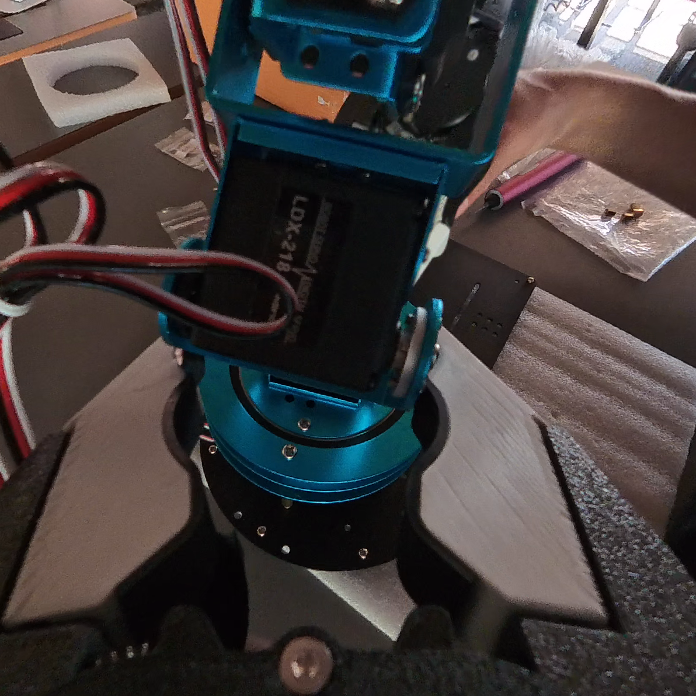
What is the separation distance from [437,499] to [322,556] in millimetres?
192

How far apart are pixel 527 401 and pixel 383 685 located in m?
0.30

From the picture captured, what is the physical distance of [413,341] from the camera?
0.351 ft

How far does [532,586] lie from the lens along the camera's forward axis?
0.07m

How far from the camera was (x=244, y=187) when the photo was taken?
10.4cm

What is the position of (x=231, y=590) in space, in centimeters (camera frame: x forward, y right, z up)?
(23.9, -6.2, -12.9)

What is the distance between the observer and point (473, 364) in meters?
0.11

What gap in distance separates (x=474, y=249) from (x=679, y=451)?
207mm

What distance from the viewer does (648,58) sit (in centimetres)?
326.8

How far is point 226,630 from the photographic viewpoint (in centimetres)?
23.0

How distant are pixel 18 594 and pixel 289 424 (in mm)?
121

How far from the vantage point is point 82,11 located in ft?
3.66

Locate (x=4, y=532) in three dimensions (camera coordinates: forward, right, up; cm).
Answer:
(6.5, -5.1, -2.8)

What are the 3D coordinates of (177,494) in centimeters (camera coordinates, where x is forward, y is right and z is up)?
(7.4, -2.8, -2.4)

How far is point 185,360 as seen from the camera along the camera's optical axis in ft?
0.35

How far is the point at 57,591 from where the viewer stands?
5.9 centimetres

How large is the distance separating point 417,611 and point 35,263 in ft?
0.27
